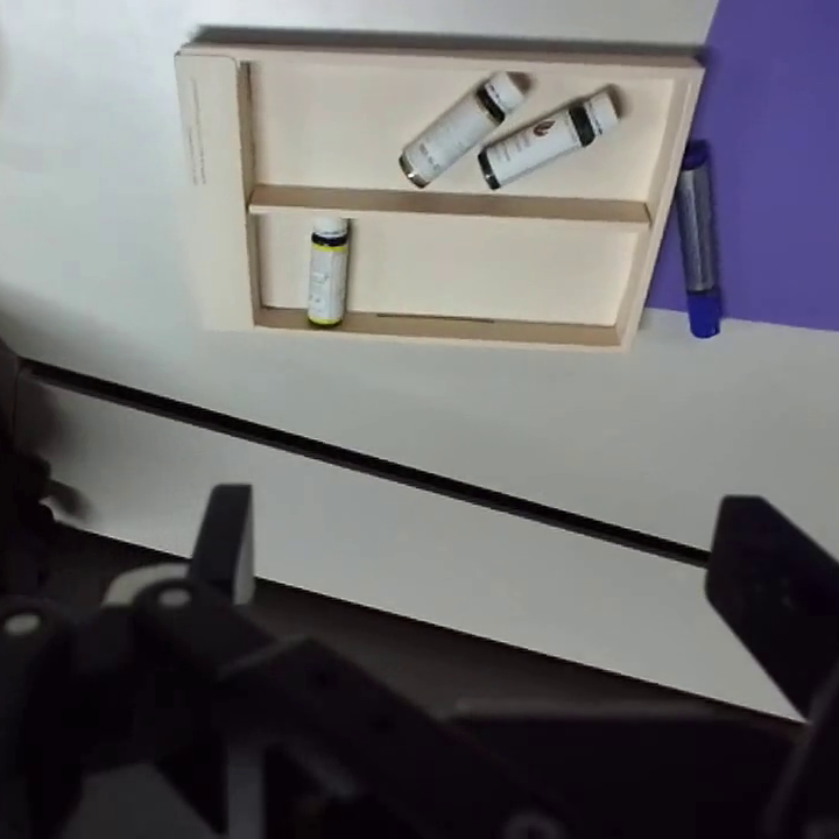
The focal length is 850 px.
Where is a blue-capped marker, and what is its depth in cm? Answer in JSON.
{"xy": [699, 238], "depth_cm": 51.9}
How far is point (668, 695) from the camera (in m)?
0.83
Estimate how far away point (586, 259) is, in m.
0.55
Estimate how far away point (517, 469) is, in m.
0.68
